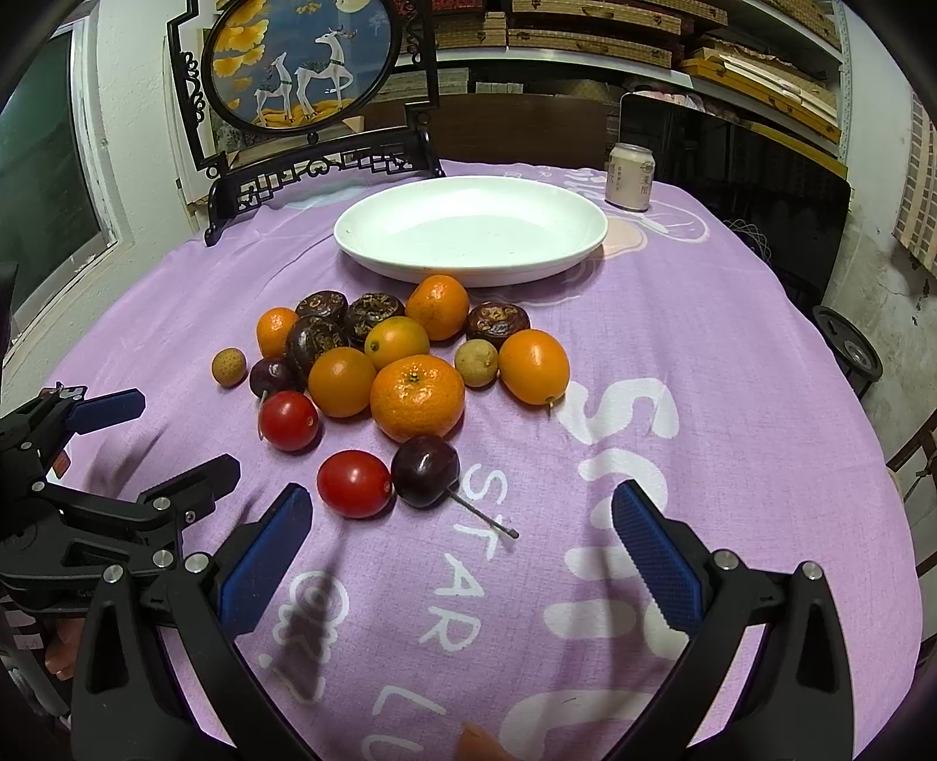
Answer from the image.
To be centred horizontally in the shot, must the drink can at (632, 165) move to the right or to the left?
Left.

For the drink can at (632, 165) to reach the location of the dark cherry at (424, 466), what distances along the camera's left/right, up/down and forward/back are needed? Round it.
0.23 meters left, 0.32 meters down, 0.23 meters back.

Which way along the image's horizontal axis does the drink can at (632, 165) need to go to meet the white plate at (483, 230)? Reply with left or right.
Left.

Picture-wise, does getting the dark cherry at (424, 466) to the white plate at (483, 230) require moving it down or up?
Up.

